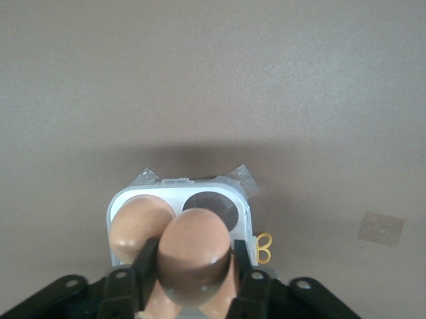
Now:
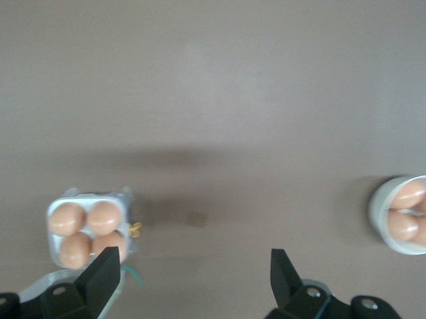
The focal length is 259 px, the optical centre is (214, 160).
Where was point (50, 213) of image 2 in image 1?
[114, 214]
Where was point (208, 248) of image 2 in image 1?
[401, 286]
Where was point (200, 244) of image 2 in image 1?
[385, 278]
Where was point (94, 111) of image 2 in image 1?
[183, 26]
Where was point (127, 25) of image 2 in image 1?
out of view
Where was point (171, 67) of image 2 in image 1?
out of view
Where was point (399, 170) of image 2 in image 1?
out of view
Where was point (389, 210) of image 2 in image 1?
out of view
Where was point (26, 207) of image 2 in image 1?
[78, 203]
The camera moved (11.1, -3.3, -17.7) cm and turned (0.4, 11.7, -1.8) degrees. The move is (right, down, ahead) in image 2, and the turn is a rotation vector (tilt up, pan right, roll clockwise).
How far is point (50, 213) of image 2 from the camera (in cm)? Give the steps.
Match in image 1: (114, 214)
Lens distortion: small
With the camera's turn undone = (114, 214) rotated by (-0.4, -11.7, 1.8) degrees = (45, 218)
Disparity in x = 45 - 50 = -5 px, too small to triangulate
Estimated depth ≈ 33.4 cm
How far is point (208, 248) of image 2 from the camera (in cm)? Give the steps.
Match in image 1: (401, 286)
Lens distortion: small
With the camera's turn undone = (401, 286) rotated by (-0.4, -11.7, 1.8) degrees = (327, 279)
Disparity in x = 327 - 208 = 119 px
Pixels from centre = 327 - 214 = 113 px
Depth = (focal length · move right - pixels from centre · move ahead) / disparity = (259 · 11.1 - 113 · (-17.7)) / 119 = (2874.9 - (-2000.1)) / 119 = 4875 / 119 = 41.0 cm
